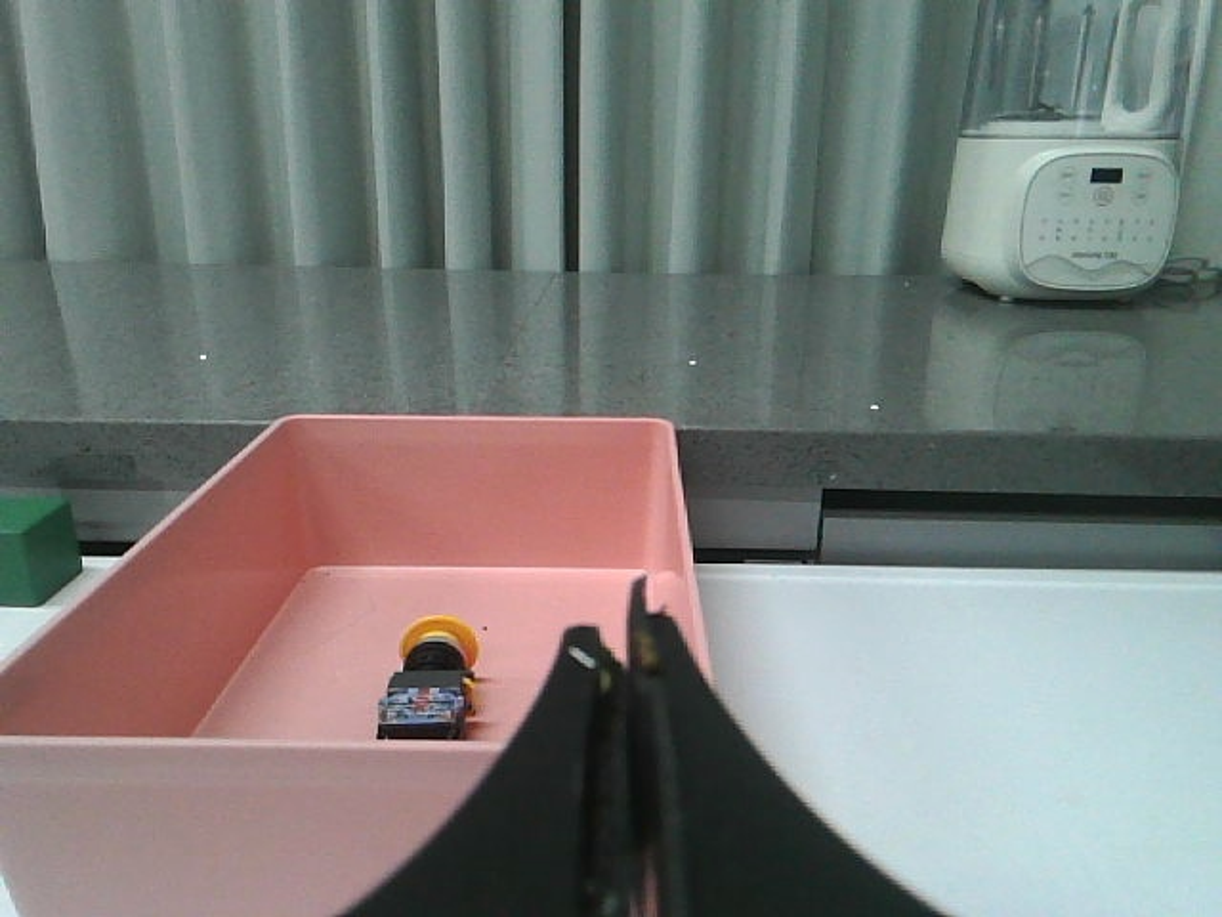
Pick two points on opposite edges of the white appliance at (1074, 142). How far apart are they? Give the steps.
Physical span: about 21.8 cm
Edge pixels: (960, 124), (1179, 160)
Span in the image = sqrt((1179 - 960)^2 + (160 - 124)^2) = 222 px
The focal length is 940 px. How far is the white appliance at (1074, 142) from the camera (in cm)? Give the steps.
Distance from the camera = focal length * physical span / span in the image = 940 * 21.8 / 222 = 92.3 cm
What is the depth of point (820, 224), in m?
1.154
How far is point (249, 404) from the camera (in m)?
0.613
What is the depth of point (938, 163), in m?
1.117
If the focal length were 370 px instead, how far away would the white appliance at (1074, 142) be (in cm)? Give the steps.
Distance from the camera = focal length * physical span / span in the image = 370 * 21.8 / 222 = 36.3 cm
